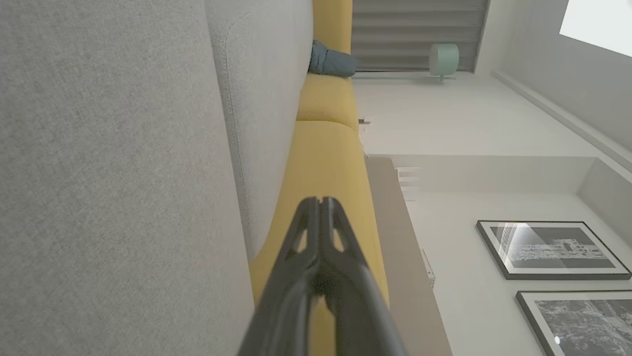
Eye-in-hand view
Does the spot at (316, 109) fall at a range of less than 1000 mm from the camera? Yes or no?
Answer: no
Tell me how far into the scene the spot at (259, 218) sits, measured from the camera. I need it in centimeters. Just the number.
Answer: 78.5
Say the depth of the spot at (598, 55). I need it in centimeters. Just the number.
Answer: 234.4
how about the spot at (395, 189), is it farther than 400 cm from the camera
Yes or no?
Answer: no
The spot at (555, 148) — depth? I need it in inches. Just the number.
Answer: 85.8
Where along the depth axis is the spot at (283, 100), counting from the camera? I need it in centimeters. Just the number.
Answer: 96.0
